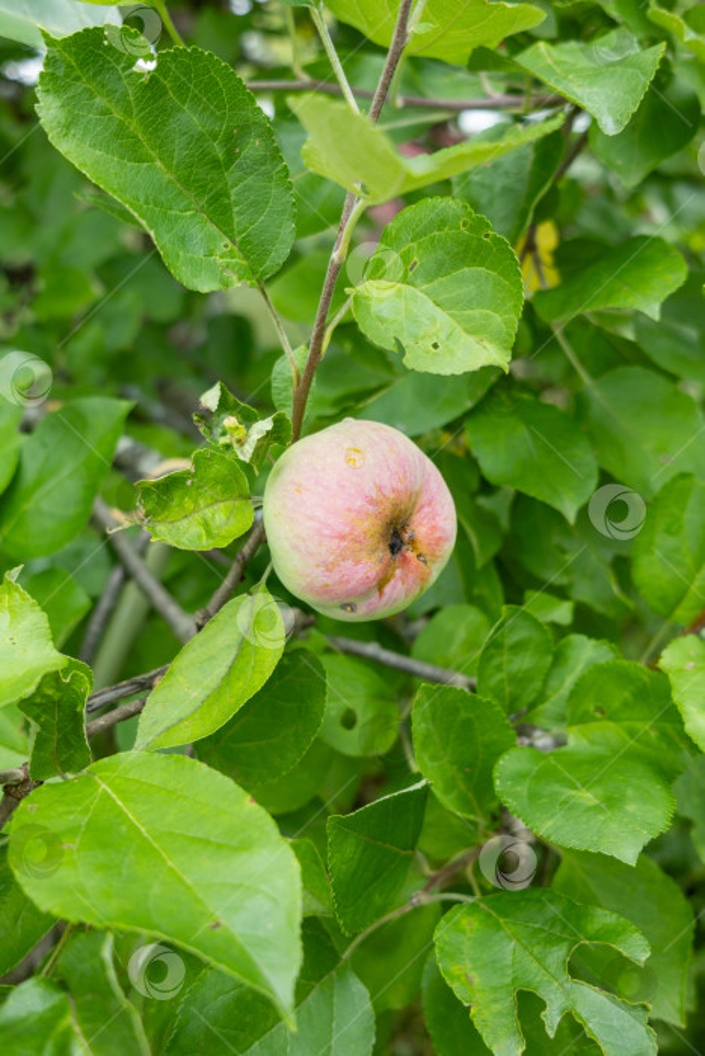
**Question:** What would you say the width of the apple located at column 358, row 521 is? I need it in centimetres.
**Answer:** 6.1 cm

